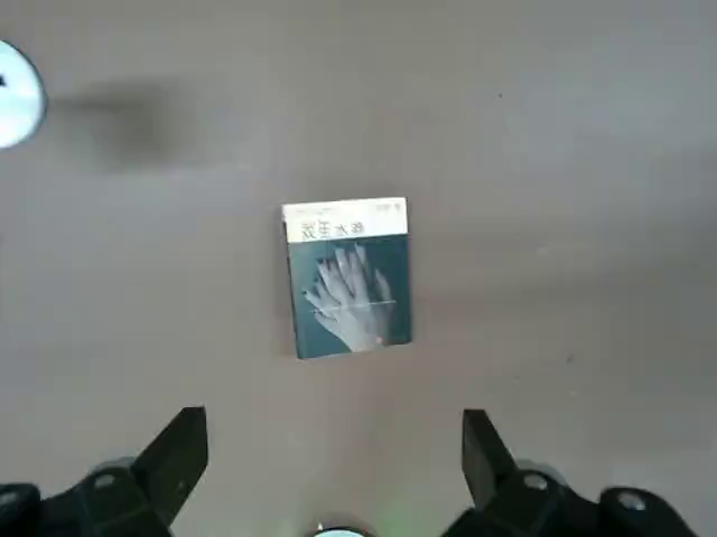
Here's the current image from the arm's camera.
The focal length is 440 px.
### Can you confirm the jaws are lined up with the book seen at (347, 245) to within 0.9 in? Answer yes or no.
no

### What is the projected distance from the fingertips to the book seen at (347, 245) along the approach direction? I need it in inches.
about 17.3 in

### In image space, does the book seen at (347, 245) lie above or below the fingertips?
above

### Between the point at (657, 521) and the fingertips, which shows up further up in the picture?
the fingertips

